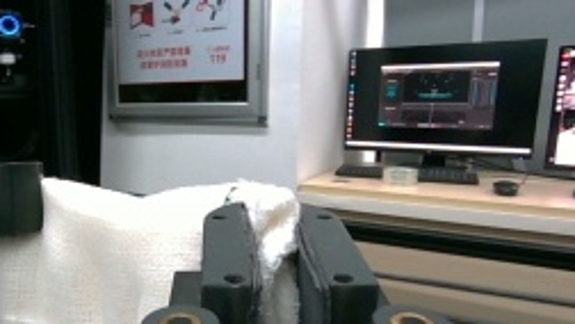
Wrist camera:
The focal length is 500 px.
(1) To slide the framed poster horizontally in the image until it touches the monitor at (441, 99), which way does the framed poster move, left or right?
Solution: right
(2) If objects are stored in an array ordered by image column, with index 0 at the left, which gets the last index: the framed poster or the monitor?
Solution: the monitor
